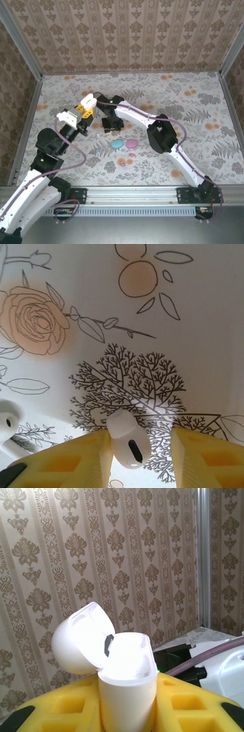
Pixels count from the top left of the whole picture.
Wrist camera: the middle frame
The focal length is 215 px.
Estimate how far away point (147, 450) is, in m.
0.083
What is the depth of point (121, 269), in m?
0.068
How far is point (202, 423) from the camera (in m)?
0.087
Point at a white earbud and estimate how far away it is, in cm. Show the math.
Pixel: (126, 444)
Edge pixels: (122, 410), (136, 467)
Size in pixels = √((136 - 122)² + (467 - 410)²) = 59 px
Physical size ≈ 2.2 cm
Distance from the camera = focal length × physical size / size in pixels = 215 × 2.2 / 59 = 8.0 cm
